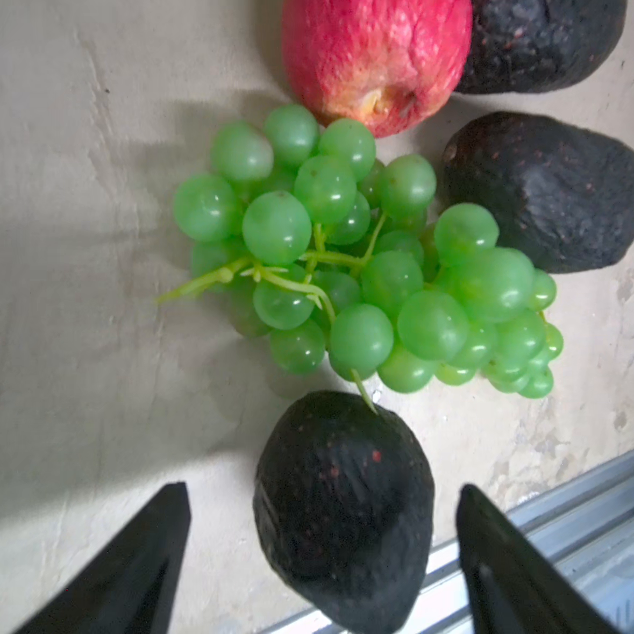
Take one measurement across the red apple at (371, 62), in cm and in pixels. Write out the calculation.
Real size: about 5.3 cm
Edges: (284, 62), (464, 62)
Size in the image = 464 - 284 = 180 px
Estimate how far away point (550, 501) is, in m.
0.22
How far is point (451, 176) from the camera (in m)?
0.14
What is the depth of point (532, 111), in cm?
18.3
